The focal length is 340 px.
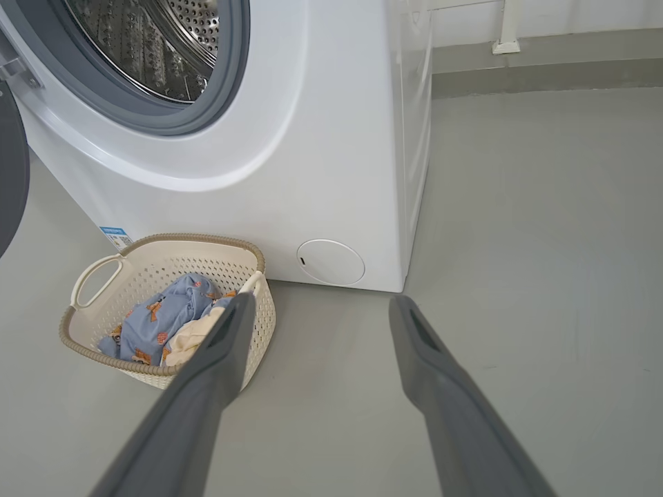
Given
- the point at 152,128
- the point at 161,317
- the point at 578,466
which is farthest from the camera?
the point at 161,317

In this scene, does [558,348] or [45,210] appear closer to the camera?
[558,348]

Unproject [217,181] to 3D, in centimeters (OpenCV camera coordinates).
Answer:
(-15.8, -9.2, 46.6)

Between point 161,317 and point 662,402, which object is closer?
point 662,402

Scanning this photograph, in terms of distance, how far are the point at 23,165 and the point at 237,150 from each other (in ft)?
0.991

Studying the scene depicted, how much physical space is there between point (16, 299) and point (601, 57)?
154.5cm

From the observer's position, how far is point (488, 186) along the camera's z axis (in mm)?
712

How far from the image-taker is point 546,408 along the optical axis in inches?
15.84

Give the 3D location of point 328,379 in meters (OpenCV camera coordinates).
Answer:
(-0.005, 0.180, 0.474)

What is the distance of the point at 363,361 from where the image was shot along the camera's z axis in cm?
48.5

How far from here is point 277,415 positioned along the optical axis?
450 mm

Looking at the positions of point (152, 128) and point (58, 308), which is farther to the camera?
point (58, 308)

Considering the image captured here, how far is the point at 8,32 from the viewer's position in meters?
0.382

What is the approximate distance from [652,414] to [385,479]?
11.88 inches

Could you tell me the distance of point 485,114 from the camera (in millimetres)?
923

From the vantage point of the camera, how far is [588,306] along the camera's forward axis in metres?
0.486

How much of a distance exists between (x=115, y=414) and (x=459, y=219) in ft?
2.165

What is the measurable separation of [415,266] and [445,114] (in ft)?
1.879

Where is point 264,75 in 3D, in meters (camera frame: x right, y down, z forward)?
(-0.070, -0.179, 0.349)

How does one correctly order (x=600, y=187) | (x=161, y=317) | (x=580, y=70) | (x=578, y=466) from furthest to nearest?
(x=580, y=70), (x=600, y=187), (x=161, y=317), (x=578, y=466)

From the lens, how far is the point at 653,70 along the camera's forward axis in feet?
2.786

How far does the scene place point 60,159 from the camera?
51.1 cm

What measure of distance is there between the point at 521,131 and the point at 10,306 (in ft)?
4.113
